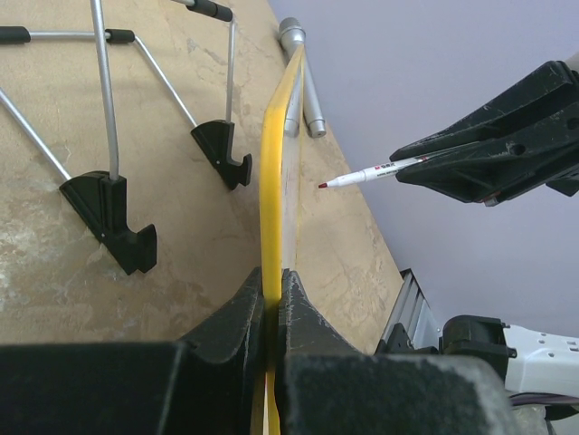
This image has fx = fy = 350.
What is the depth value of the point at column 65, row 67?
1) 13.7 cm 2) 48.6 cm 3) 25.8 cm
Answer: 3
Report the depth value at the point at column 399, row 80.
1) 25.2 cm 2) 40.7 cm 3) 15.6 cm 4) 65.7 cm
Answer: 4
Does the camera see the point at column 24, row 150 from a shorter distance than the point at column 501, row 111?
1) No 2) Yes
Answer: 2
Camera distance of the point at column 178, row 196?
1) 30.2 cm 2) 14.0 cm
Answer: 1
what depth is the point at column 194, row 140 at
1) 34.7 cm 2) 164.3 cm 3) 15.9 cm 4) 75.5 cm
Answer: 1
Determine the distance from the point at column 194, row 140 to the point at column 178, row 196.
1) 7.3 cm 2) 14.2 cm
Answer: 1
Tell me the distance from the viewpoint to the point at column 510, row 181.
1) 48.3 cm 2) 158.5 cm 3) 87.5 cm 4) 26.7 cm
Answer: 4
